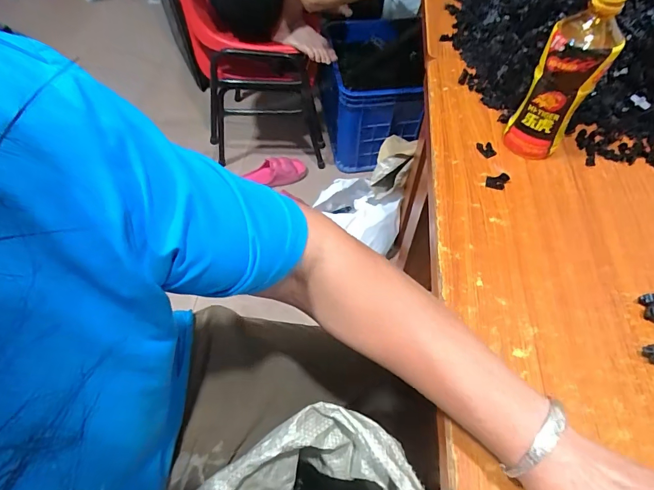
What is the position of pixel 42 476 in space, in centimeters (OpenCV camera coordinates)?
(-17.2, 14.0, 23.6)

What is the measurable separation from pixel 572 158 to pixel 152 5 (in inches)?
95.74

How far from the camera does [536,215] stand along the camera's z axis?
45.8cm

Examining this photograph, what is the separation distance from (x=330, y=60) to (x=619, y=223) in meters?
0.810

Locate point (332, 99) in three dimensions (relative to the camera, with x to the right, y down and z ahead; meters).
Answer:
(0.017, -0.485, 1.284)

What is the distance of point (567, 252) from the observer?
42.7 cm

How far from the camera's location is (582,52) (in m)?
0.399

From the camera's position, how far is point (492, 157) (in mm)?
509

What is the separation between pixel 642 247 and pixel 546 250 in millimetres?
110

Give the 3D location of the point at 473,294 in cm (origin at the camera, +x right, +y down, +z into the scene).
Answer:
(15.2, 5.1, 39.9)

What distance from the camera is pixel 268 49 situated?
3.412ft

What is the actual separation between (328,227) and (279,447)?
0.776 ft

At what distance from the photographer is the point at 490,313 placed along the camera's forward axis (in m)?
0.388

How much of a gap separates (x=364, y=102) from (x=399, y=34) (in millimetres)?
348

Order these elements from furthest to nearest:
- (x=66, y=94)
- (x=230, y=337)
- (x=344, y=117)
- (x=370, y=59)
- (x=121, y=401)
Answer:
(x=370, y=59) > (x=344, y=117) > (x=230, y=337) > (x=121, y=401) > (x=66, y=94)

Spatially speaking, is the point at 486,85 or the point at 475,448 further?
the point at 486,85

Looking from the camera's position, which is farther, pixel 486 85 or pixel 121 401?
pixel 486 85

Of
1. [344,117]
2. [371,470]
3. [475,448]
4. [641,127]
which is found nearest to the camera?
[475,448]

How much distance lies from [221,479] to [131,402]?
171 mm

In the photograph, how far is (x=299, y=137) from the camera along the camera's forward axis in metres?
1.445

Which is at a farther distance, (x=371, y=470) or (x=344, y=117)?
(x=344, y=117)

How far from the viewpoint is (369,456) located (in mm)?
421

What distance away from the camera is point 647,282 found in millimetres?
408
